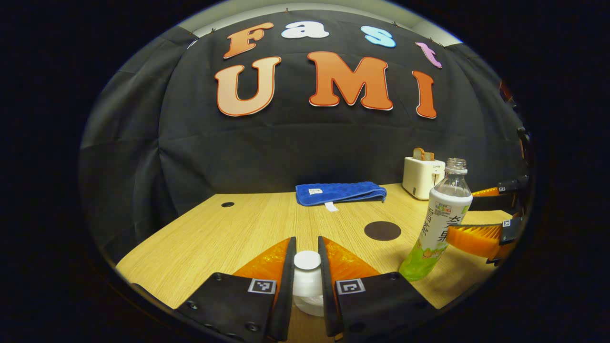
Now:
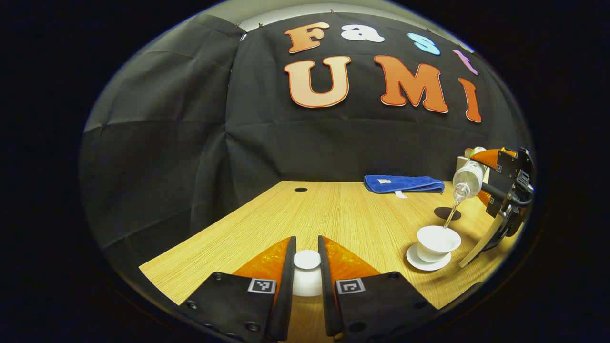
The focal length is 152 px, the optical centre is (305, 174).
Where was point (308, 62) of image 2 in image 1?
[237, 66]
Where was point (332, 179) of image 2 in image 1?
[262, 190]
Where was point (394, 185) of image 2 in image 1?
[325, 195]
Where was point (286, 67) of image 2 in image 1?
[216, 74]
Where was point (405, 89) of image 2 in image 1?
[340, 86]
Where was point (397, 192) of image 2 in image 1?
[328, 204]
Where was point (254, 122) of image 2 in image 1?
[184, 135]
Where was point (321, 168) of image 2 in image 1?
[250, 179]
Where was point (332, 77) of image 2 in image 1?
[259, 81]
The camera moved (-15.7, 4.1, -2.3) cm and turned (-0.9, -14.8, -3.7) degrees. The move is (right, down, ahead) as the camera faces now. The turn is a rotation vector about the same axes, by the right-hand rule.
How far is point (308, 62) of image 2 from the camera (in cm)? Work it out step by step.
Match in image 1: (237, 66)
Lens distortion: too large to triangulate
Depth ~ 56.3 cm
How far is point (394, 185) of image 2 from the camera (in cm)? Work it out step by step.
Match in image 1: (325, 195)
Lens distortion: too large to triangulate
Depth ~ 56.4 cm
